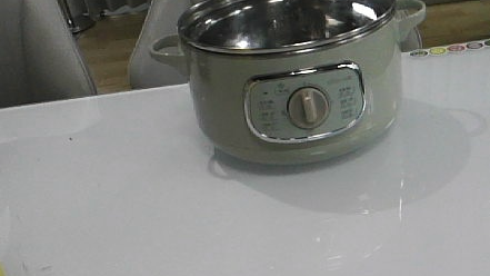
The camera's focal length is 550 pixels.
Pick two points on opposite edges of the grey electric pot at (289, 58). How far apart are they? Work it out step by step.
True span ≈ 25.4 cm
Edges: (178, 23), (399, 102)
Span in the image = √((399 - 178)² + (102 - 23)²) = 235 px
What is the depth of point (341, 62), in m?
0.52
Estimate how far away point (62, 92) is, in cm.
84.7
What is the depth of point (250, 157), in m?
0.58
